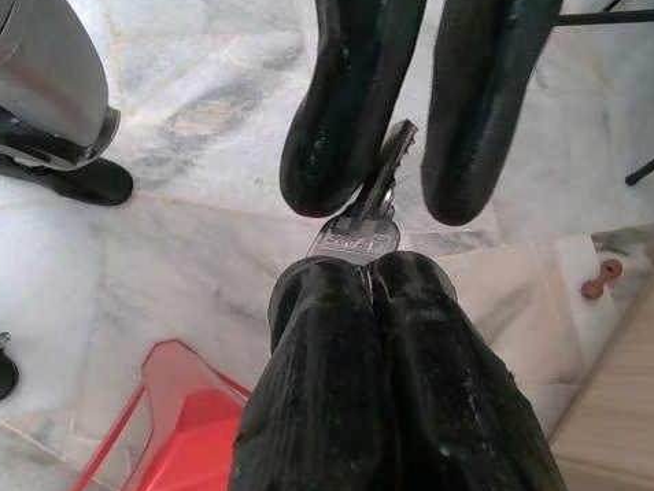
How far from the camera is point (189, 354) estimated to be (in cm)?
72.4

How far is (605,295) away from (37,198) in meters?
1.007

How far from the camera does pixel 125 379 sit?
77.3 cm

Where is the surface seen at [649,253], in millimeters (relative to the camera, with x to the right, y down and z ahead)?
(670, 16, 1119)

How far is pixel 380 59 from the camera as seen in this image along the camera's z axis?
0.095 meters

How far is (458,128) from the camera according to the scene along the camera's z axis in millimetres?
97

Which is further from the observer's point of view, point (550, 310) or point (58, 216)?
point (550, 310)

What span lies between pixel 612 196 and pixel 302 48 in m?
0.693

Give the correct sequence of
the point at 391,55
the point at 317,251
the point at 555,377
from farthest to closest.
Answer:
the point at 555,377, the point at 317,251, the point at 391,55

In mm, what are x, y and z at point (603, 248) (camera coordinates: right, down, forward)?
(559, 7, 1090)

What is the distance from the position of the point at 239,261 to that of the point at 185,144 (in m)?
0.198

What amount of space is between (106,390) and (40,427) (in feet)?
0.294

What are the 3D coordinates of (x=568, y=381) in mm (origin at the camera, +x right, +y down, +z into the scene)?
(453, 256, 1006)

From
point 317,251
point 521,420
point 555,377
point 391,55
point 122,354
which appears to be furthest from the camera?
point 555,377

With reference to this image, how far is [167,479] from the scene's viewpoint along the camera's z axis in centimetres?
38.8

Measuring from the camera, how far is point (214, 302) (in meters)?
0.833

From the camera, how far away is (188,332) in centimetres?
81.3

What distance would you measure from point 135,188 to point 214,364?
0.931 feet

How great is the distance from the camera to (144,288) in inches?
31.75

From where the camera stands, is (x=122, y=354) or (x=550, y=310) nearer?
(x=122, y=354)

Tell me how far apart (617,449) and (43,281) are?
86.2 cm

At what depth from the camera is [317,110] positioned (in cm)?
10.1

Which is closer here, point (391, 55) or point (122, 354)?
point (391, 55)
